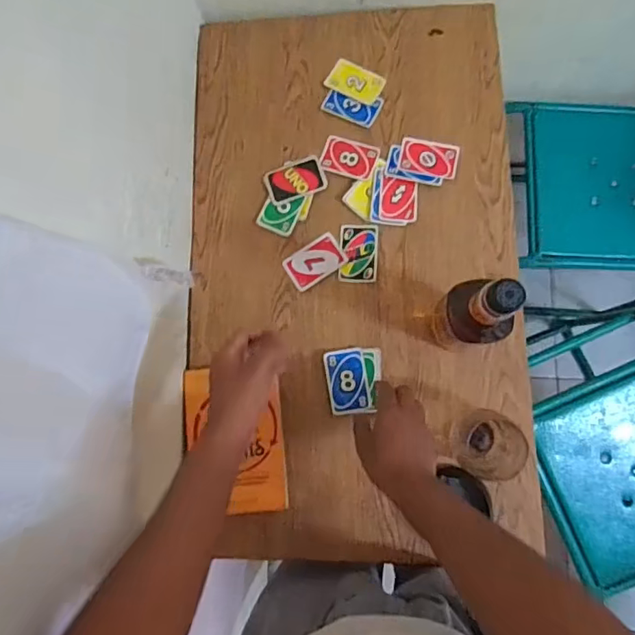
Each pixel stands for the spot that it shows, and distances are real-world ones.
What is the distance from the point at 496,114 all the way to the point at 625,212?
0.41m

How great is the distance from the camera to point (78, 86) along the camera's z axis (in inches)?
19.48

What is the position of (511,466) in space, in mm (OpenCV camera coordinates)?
(239, 182, 643)

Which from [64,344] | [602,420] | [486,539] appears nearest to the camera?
[64,344]

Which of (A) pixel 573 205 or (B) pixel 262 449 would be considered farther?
(A) pixel 573 205

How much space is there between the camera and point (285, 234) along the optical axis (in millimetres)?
761

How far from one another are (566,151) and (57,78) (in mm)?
892

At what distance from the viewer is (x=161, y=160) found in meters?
0.65

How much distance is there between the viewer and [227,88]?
31.28 inches

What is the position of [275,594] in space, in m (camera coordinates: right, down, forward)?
(-0.056, 0.368, 0.715)

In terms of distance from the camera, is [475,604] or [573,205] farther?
[573,205]

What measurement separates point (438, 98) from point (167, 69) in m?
0.40

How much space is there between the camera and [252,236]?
2.512 ft

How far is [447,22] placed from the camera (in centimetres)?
76.2

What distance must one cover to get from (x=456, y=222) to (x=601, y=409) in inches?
18.36

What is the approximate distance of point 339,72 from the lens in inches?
30.13

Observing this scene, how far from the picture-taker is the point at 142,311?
0.51 metres

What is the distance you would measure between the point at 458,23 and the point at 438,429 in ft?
2.00

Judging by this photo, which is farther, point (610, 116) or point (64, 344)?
point (610, 116)

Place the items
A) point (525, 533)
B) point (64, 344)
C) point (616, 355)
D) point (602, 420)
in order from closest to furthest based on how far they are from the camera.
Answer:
point (64, 344) → point (525, 533) → point (602, 420) → point (616, 355)

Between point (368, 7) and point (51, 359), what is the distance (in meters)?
0.71

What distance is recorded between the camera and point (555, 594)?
39.9 cm

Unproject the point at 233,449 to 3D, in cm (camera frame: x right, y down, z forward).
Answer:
(-7.5, 11.8, 47.2)
